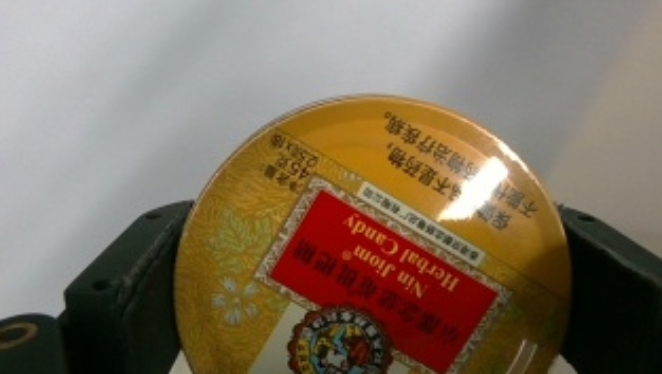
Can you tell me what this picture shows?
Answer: A round golden tin of Nin Jiom Herbal Candy appears upside down between two black gripper fingers, against a plain pale background.
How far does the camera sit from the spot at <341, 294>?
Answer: Around 7.8cm
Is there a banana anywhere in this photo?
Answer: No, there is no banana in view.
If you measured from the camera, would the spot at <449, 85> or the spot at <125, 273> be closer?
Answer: The spot at <125, 273>
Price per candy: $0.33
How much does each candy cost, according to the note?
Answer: $0.33 per candy
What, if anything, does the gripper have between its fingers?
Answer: It appears to be holding a round golden candy tin.
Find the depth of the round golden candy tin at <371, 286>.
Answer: Around 7.8cm
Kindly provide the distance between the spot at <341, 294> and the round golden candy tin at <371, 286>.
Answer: Around 0.5cm
